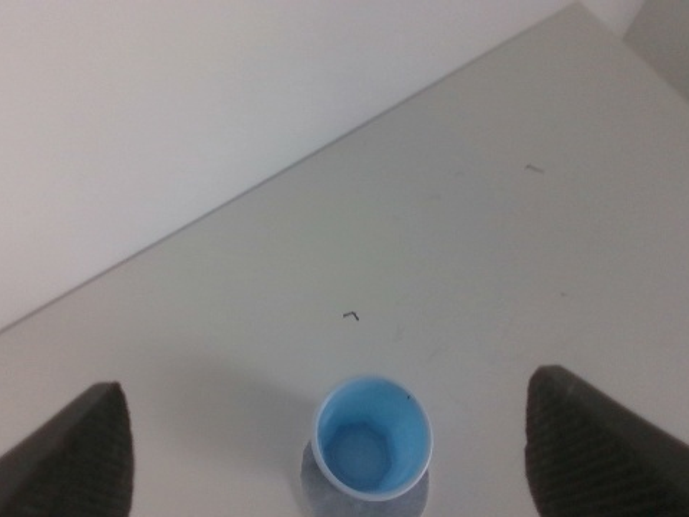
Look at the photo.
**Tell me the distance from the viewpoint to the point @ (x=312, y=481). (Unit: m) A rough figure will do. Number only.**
0.45

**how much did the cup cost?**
can't tell from a photo

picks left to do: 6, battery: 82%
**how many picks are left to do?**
there are 6 picks left to do.

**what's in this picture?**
a cup with a blue inside sits on a pale surface between two dark, blurry gripper fingers, with a few small dark marks on the surface.

